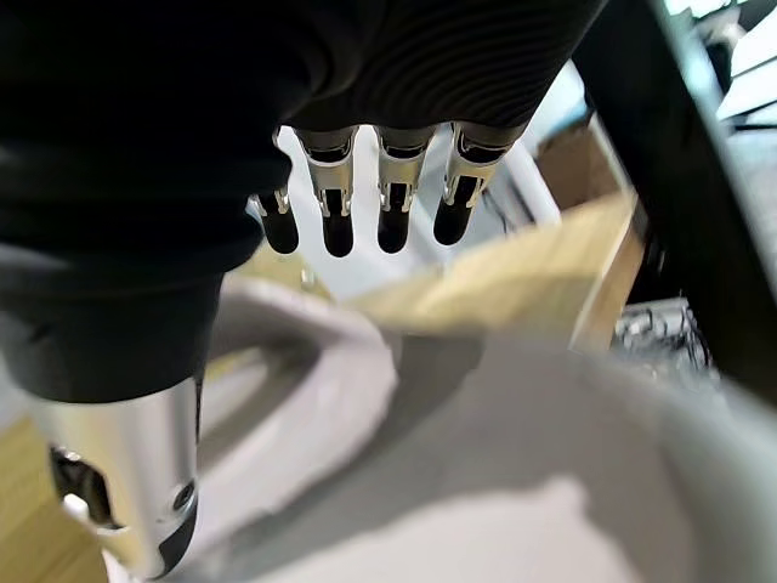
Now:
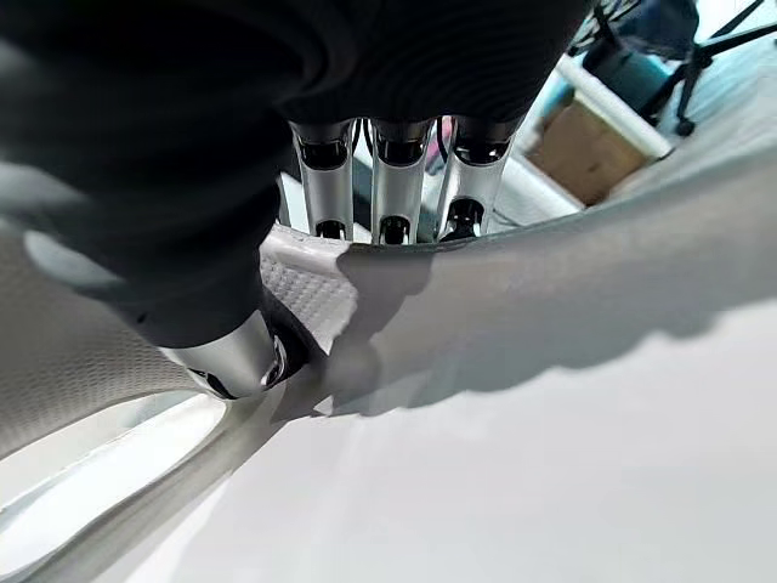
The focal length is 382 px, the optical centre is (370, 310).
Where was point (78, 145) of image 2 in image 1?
on the gripper
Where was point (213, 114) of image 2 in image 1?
on the gripper
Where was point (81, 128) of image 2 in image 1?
on the gripper
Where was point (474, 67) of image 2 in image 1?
on the gripper
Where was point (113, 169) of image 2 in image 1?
on the gripper
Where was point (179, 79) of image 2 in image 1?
on the gripper
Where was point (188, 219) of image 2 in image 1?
on the gripper
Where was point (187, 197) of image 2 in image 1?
on the gripper
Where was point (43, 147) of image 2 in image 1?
on the gripper
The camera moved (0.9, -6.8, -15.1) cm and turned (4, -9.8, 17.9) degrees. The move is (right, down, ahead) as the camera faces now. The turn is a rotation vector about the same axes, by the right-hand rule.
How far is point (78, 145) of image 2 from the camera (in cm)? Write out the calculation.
In image 1: it moves with the camera, so can't triangulate
Depth ≈ 3.8 cm
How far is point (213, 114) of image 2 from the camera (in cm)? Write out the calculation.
In image 1: it moves with the camera, so can't triangulate
Depth ≈ 4.2 cm
